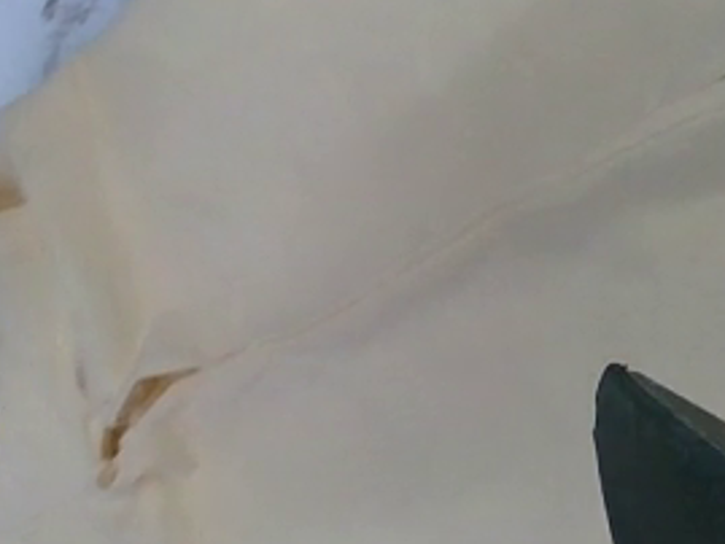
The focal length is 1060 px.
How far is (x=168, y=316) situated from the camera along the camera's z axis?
372 millimetres

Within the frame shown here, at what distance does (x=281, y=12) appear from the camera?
1.038 ft

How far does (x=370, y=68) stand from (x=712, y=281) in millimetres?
111

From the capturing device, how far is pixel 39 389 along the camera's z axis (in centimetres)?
44.1

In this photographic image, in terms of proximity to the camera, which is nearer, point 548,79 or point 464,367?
point 548,79

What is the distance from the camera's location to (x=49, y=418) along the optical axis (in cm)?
44.3

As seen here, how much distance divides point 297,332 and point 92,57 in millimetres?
132

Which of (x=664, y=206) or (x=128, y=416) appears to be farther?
(x=128, y=416)

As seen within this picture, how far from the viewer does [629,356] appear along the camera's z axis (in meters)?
0.261

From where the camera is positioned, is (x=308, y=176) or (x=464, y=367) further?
(x=308, y=176)

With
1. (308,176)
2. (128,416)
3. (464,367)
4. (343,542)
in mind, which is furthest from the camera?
(128,416)

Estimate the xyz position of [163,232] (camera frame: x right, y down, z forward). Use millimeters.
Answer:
(-71, -14, 369)

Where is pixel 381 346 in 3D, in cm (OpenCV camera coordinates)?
(0.5, 2.2, 31.4)

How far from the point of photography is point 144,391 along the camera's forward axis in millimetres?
389

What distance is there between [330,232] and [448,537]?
0.318 feet

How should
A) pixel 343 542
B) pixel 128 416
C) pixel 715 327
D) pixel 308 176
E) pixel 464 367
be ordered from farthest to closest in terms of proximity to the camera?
pixel 128 416, pixel 343 542, pixel 308 176, pixel 464 367, pixel 715 327

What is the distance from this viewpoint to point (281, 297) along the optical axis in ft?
1.106

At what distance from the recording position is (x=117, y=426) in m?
0.404

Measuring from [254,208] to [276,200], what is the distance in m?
0.011

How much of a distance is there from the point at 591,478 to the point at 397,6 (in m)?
0.135

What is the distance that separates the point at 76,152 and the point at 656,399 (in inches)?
11.79

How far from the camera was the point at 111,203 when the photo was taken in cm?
38.3

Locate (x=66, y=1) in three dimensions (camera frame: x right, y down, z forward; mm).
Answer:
(-115, -105, 403)
